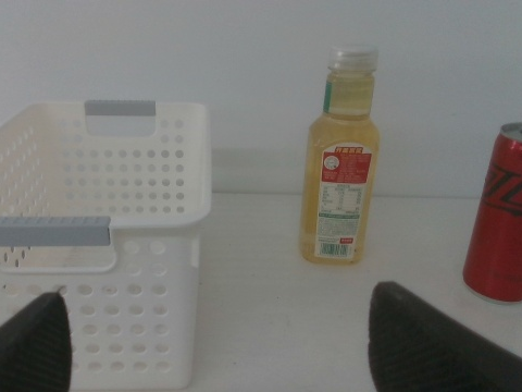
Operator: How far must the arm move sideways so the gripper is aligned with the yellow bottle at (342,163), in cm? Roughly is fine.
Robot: 12 cm right
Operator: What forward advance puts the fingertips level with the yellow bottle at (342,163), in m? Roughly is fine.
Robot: 0.32 m
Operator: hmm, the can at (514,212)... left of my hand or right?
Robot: right
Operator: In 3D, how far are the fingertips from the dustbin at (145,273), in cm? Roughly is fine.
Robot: 17 cm
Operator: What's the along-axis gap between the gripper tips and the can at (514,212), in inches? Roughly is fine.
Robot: 10 in
